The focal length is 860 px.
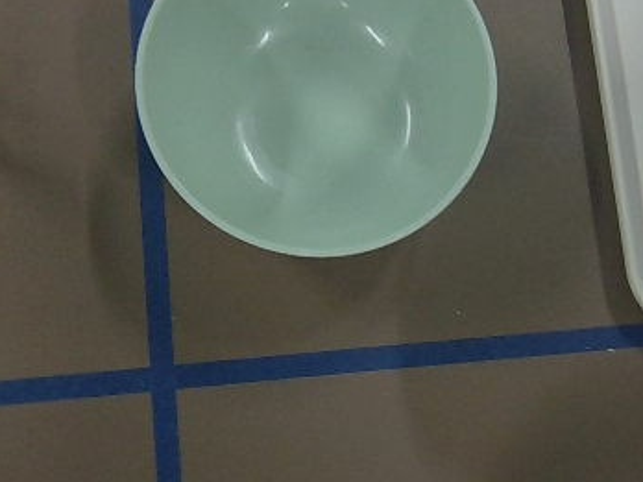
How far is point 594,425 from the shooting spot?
359mm

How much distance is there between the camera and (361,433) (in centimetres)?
35.9

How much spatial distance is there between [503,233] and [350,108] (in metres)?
0.086

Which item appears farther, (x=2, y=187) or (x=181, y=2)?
(x=2, y=187)

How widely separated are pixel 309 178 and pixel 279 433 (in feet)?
0.352

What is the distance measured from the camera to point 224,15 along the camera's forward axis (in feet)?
1.140

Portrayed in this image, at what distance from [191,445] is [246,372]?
3.7 centimetres

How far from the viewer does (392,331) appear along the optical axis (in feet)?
1.197

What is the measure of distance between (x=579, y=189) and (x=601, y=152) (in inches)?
0.79

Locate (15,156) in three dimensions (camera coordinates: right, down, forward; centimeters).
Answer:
(-13.0, -3.6, 37.6)

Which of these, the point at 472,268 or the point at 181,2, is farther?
the point at 472,268

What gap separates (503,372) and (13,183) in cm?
22.3

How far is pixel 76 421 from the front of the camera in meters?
0.359

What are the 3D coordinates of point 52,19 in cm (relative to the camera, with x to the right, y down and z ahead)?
(-11.7, -9.7, 38.5)

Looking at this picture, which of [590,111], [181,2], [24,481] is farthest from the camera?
[590,111]

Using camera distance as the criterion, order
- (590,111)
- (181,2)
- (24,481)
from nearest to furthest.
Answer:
(181,2) → (24,481) → (590,111)

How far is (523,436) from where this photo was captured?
35.9cm

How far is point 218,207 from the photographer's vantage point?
1.060 ft

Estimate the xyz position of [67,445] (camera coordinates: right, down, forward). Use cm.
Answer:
(-10.4, 8.4, 35.8)

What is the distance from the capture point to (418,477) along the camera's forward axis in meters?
0.356

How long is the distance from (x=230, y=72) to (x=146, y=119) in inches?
2.05

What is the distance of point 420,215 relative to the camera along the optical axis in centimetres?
31.6

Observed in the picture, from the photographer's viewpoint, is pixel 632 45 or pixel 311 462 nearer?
pixel 311 462
